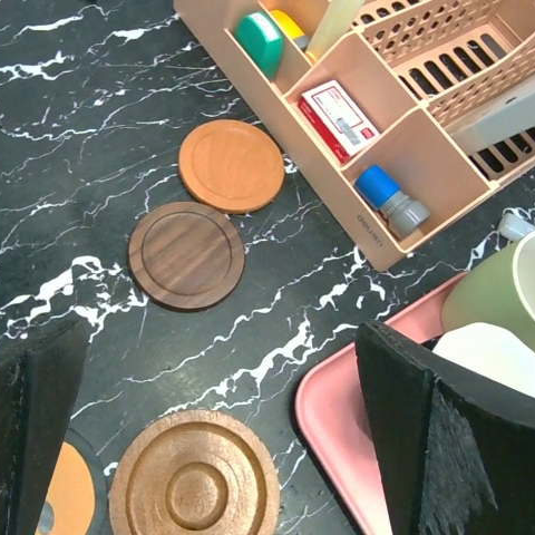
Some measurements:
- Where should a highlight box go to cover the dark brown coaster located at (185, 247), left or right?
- left
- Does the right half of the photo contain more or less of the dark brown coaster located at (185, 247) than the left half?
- less
